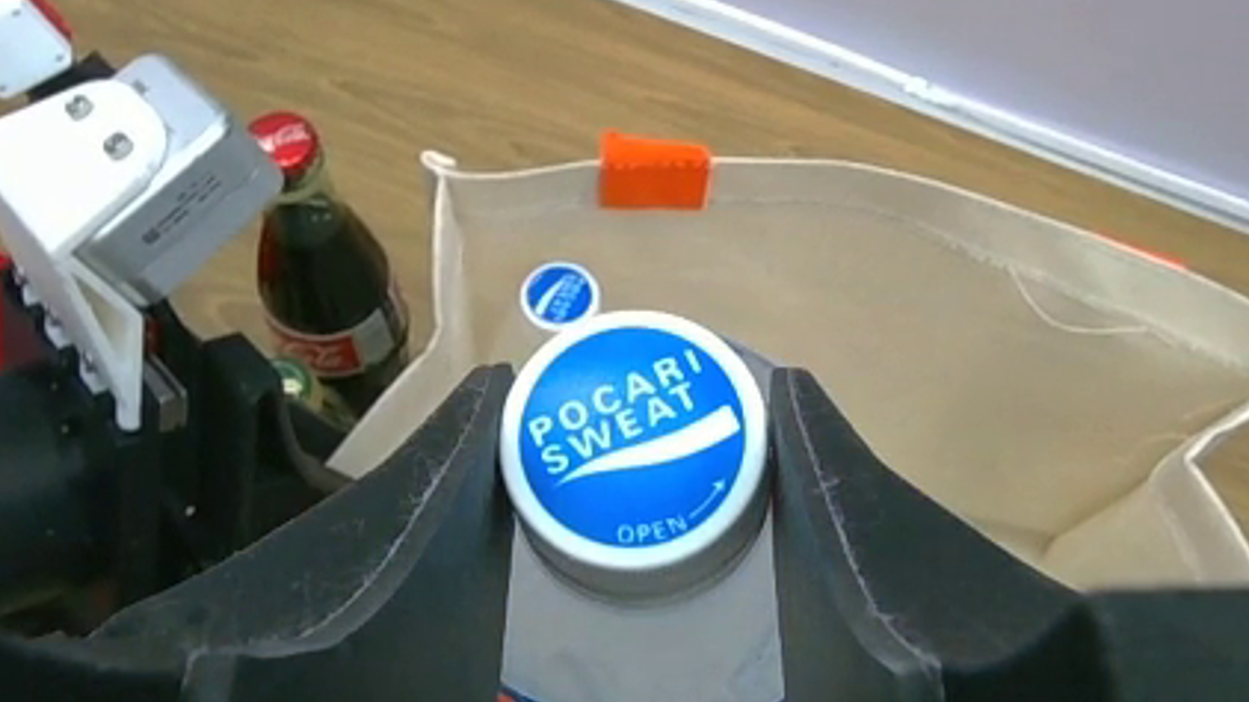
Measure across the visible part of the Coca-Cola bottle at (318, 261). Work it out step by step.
Actual size: about 5.0 cm
Edge pixels: (257, 284), (377, 241)
Size in pixels = sqrt((377 - 257)^2 + (284 - 241)^2) = 127 px
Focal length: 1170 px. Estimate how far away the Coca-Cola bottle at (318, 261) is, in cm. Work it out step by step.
Depth = focal length * actual size / size in pixels = 1170 * 5.0 / 127 = 46.1 cm
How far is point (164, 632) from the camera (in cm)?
7.1
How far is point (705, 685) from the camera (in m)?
0.142
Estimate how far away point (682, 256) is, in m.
0.462
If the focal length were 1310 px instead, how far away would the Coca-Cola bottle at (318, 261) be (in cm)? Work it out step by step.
Depth = focal length * actual size / size in pixels = 1310 * 5.0 / 127 = 51.6 cm
